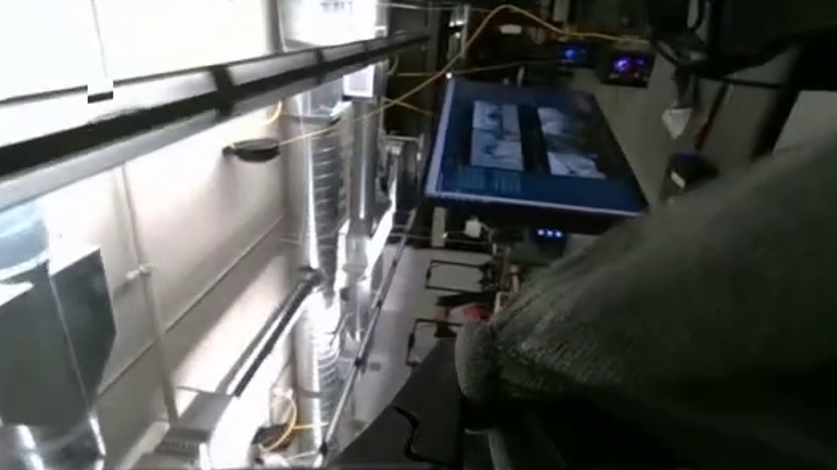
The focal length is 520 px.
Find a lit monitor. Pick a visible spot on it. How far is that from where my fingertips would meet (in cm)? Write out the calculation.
Where the fingertips would meet: pixel (471, 358), depth ≈ 11.0 cm
Lit monitor: pixel (531, 142), depth ≈ 109.3 cm
Forward = object depth - fingertip depth = 109.3 - 11.0 = 98.3 cm
Right of the fingertips ≈ 21.8 cm
Down from the fingertips ≈ -28.5 cm
Distance = √(forward² + right² + down²) = √(98.3² + 21.8² + (-28.5)²) = 104.6 cm
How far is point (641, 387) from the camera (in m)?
0.073
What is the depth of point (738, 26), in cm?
53.7
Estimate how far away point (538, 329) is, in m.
0.079
